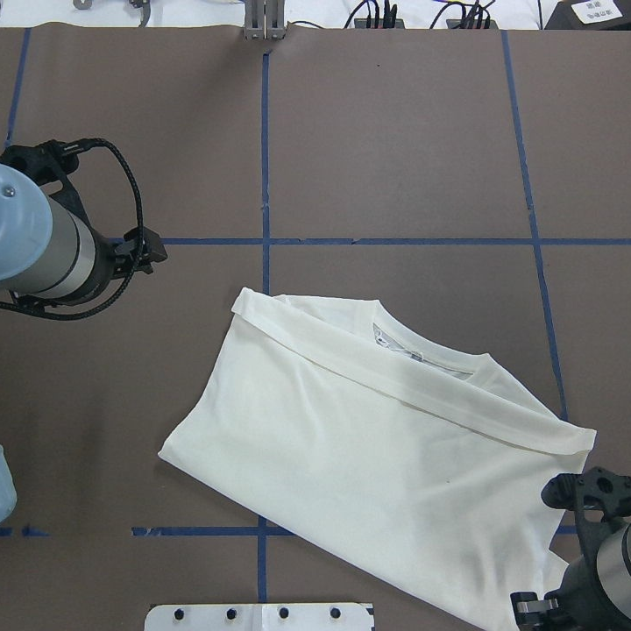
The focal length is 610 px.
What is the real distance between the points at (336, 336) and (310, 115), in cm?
38.1
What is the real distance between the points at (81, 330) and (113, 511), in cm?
24.9
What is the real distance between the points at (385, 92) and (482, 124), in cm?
16.4
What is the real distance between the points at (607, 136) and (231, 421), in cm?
74.6
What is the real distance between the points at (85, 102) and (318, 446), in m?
0.655
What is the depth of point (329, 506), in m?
0.744
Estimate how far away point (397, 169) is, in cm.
94.3
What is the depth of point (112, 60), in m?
1.021
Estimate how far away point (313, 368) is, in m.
0.818
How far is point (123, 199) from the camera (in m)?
0.927
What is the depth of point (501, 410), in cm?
79.7
